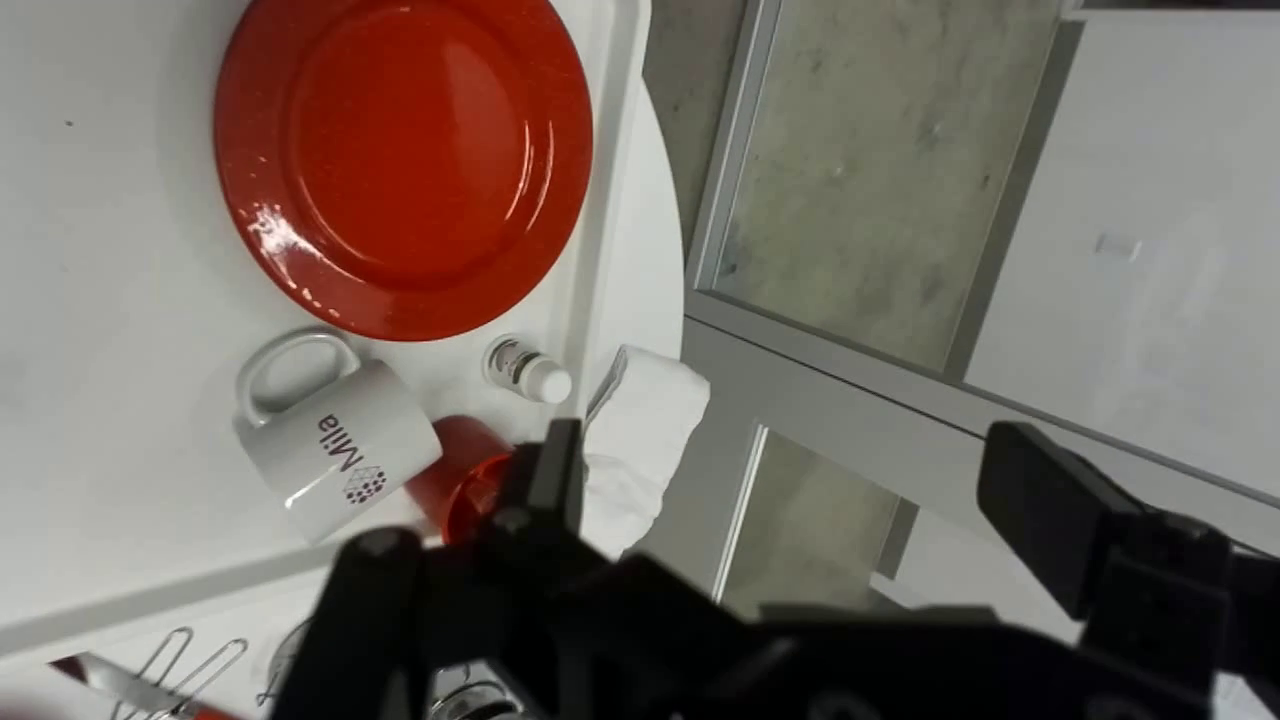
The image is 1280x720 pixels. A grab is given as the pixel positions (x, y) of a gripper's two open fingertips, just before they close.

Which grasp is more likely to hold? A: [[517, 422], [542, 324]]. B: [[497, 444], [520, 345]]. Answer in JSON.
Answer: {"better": "A", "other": "slips"}

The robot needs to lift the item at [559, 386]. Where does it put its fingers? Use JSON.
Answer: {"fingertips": [[508, 404], [549, 342]]}

